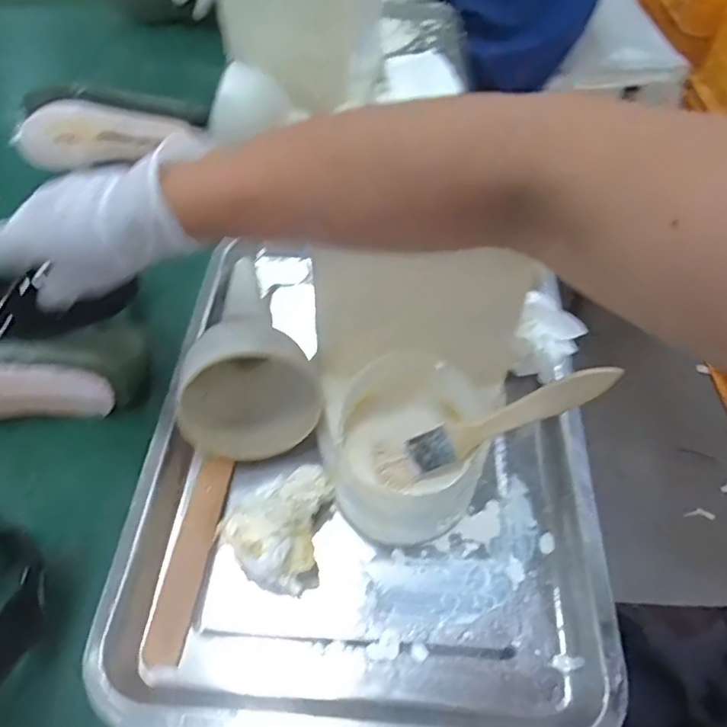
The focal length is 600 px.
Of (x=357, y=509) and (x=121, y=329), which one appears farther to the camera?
(x=121, y=329)

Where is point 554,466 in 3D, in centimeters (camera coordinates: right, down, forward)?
(12.9, 7.0, 40.3)

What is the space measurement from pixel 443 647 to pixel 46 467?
1.079 feet

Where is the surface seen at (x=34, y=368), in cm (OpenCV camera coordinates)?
(-25.3, 0.4, 45.9)

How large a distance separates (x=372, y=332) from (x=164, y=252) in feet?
0.460

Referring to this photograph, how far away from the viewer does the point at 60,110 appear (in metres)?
0.666

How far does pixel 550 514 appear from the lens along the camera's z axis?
388 mm

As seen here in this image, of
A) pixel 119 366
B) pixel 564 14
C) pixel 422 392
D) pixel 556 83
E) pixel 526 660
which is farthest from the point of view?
pixel 556 83

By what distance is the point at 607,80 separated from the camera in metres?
1.021

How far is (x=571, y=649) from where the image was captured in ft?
1.118

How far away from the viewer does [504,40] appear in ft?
3.321

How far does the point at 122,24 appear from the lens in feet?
3.023

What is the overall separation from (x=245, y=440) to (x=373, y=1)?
1.763ft

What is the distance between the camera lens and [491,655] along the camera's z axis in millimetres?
342

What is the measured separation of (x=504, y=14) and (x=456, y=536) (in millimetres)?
918

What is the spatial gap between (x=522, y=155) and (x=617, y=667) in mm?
268

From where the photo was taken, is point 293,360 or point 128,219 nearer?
point 128,219

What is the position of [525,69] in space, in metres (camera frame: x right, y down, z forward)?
(0.284, -0.515, 1.044)

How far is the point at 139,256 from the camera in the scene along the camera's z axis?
33.2cm

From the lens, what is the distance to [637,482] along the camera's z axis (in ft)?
4.072

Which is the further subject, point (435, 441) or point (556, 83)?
point (556, 83)

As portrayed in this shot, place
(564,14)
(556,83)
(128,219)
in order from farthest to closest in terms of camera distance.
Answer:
(556,83) > (564,14) > (128,219)

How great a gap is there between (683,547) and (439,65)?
3.455ft
